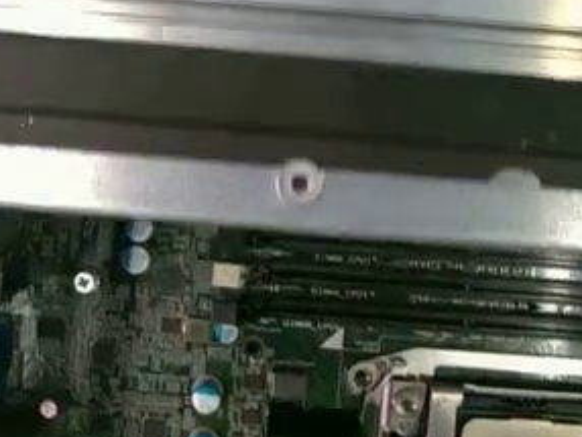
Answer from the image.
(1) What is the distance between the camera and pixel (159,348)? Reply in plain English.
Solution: That's 241 mm.
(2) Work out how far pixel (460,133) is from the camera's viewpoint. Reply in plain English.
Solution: Its depth is about 86 mm.
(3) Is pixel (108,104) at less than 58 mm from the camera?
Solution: Nope
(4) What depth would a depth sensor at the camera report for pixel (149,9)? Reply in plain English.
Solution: Around 254 mm.
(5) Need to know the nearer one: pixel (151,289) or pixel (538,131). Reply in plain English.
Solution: Going with pixel (538,131).
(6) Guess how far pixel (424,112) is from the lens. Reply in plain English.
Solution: Maybe 86 mm.
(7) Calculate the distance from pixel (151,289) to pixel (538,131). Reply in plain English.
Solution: Estimated: 169 mm.
